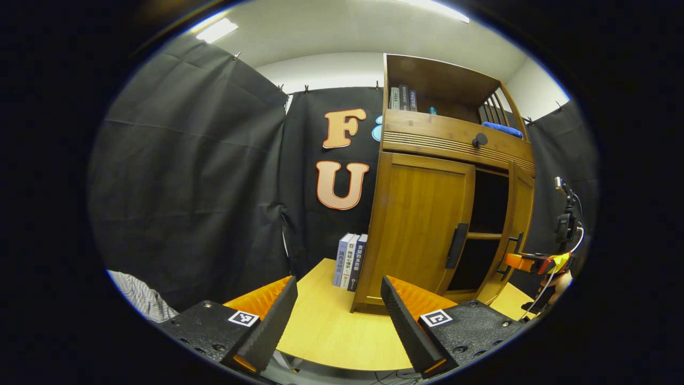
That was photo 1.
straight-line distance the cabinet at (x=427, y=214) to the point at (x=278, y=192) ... 90.9 cm
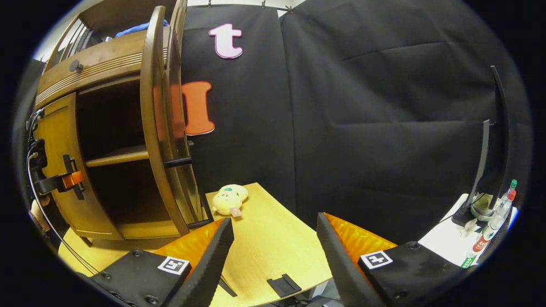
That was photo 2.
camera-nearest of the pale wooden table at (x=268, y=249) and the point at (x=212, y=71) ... the pale wooden table at (x=268, y=249)
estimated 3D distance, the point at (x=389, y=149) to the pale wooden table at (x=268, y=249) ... 64.9 cm
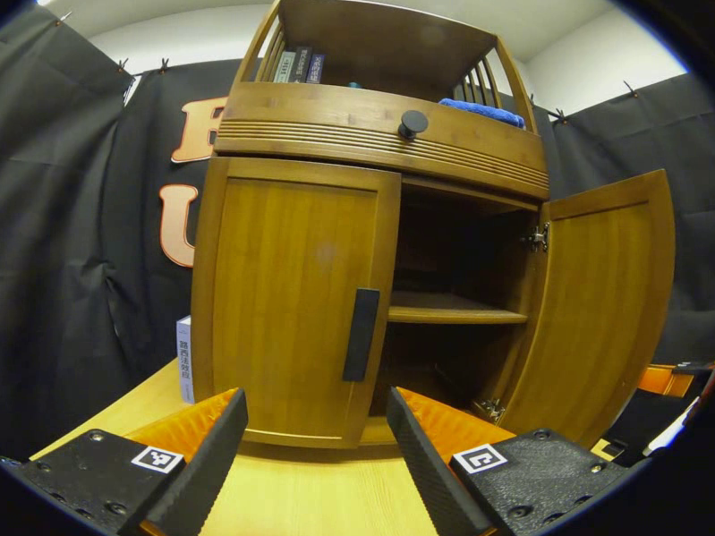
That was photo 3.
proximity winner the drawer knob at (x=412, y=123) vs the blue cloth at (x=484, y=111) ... the drawer knob
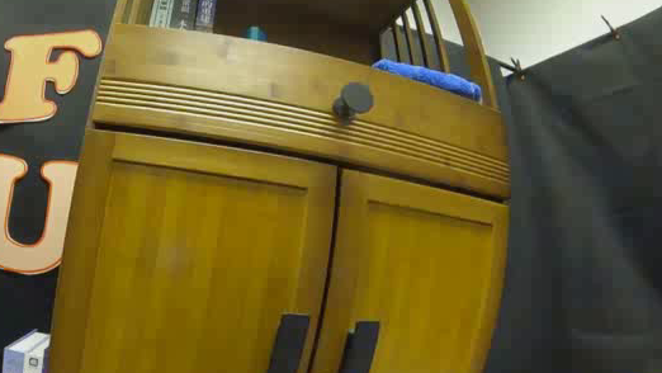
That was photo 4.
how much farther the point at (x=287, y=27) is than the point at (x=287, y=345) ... 52.1 cm
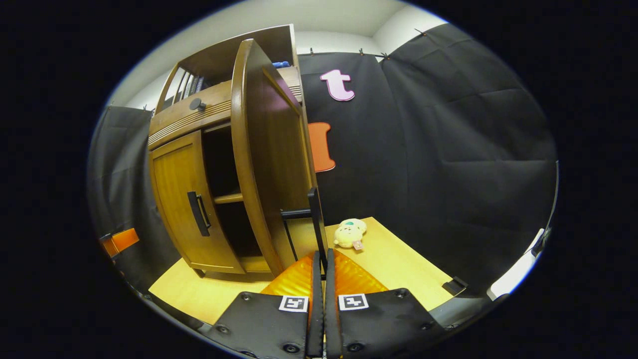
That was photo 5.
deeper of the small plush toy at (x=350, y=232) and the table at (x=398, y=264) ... the small plush toy
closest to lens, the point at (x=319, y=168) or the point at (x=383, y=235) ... the point at (x=383, y=235)
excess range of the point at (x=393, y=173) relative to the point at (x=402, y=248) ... 40.7 cm
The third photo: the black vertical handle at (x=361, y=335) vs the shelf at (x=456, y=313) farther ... the shelf
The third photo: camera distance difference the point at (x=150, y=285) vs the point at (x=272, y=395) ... 48.1 cm
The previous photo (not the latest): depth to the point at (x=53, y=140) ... 78.9 cm
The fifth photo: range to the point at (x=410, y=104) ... 80.2 cm
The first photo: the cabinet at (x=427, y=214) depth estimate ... 39.9 cm
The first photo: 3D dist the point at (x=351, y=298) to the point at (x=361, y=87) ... 140.8 cm
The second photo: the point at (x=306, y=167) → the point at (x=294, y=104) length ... 45.9 cm
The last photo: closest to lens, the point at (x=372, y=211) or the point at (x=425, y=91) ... the point at (x=425, y=91)
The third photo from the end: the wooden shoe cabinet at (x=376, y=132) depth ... 36.9 cm
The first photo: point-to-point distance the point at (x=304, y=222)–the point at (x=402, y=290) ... 107.1 cm
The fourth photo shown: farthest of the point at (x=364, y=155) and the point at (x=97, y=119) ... the point at (x=364, y=155)
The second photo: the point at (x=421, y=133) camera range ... 51.5 cm
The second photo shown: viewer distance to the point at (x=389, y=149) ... 64.8 cm
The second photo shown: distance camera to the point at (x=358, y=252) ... 8.0 cm
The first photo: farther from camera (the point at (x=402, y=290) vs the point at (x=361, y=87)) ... the point at (x=361, y=87)
